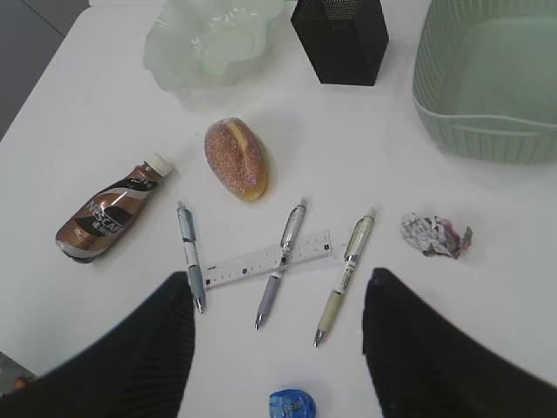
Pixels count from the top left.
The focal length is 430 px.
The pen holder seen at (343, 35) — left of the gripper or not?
no
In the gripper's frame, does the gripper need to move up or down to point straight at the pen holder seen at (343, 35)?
up
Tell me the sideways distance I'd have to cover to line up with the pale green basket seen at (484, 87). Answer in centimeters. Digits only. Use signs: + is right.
+22.7
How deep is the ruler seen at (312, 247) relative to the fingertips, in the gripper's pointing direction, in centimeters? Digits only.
27.7
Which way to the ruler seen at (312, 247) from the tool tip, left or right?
right
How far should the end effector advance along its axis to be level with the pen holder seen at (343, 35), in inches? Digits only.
14.8
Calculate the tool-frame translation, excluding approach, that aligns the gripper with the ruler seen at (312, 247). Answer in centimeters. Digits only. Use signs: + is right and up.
+4.2, -16.1
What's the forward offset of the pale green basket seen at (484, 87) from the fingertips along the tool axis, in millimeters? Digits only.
355
